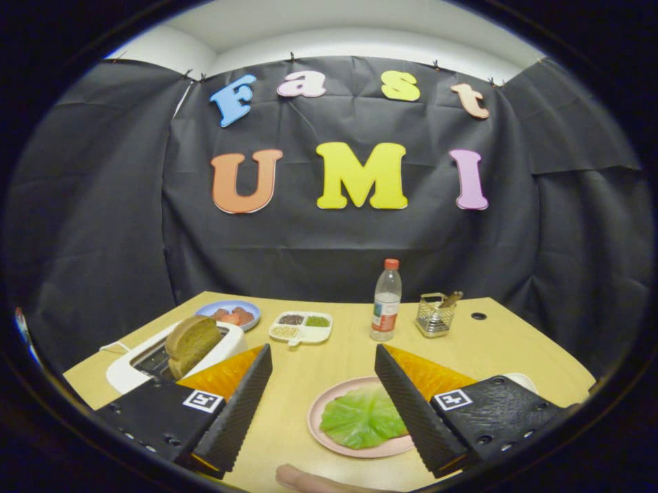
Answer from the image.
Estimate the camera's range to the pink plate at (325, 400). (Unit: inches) Depth: 11.0 inches.
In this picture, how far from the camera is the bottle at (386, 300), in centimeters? 48.6 centimeters from the camera.
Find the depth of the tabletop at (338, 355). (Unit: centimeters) The camera is 45.7 centimeters from the tabletop at (338, 355).
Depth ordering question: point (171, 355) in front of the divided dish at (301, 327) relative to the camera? Yes.
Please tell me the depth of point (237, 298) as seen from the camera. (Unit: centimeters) It's 76.9 centimeters away.
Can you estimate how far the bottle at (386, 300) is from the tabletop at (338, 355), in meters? Somewhere around 0.188 meters.
